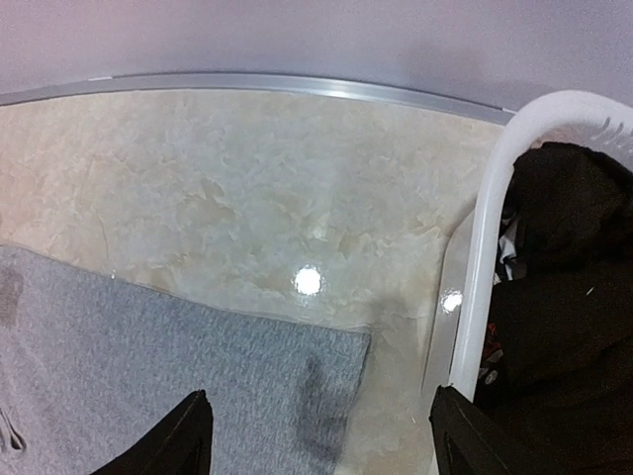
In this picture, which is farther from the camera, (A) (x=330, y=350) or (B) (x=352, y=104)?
(B) (x=352, y=104)

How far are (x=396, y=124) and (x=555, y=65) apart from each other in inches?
6.43

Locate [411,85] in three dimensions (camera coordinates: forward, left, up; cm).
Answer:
(30.8, -9.4, 15.1)

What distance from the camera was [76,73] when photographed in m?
0.339

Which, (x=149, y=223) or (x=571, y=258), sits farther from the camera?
(x=149, y=223)

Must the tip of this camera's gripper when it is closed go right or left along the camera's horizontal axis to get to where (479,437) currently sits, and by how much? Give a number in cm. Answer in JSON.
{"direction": "right", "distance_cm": 3.6}

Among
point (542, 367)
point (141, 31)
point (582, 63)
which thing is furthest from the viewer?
point (141, 31)

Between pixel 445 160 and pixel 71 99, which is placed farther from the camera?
pixel 71 99

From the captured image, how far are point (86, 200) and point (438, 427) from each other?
0.378 metres

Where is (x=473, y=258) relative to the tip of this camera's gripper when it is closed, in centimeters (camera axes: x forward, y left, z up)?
(4.1, -6.5, 4.3)

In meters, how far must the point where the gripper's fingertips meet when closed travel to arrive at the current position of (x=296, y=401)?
0.186

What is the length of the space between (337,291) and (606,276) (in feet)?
0.650

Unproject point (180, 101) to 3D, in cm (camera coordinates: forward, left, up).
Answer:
(32.3, 14.8, 14.5)

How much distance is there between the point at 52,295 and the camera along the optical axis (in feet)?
0.953

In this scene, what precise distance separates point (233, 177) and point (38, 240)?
262 mm

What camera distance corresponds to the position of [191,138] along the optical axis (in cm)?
31.2

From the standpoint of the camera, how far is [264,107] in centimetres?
31.3

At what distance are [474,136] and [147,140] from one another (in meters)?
0.331

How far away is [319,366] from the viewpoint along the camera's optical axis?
0.262 meters

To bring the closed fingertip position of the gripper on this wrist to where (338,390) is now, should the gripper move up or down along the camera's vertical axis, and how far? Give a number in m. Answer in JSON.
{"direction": "down", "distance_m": 0.073}

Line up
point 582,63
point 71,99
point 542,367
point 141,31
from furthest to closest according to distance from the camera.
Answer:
point 71,99 > point 141,31 > point 582,63 > point 542,367

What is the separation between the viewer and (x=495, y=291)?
158 mm

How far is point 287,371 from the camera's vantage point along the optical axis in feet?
0.864

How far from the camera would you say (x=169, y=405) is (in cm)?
26.2

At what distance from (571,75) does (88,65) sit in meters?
0.534

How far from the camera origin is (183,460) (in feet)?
0.232

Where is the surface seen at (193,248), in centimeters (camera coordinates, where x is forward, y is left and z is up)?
(28.9, 11.2, -1.1)
